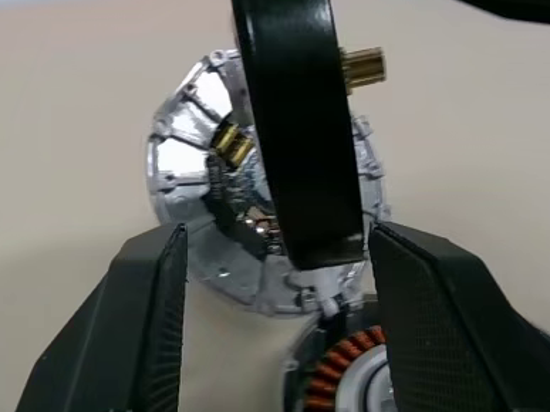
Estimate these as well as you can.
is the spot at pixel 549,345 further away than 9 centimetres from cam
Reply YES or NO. NO.
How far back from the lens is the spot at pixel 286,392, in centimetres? 15.7 centimetres.
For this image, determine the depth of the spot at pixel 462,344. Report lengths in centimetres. 6.7 centimetres.
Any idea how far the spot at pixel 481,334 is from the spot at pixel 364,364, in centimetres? 10.0 centimetres.
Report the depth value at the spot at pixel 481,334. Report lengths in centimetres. 6.6 centimetres.
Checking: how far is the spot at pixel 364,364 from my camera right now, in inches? 6.4 inches.
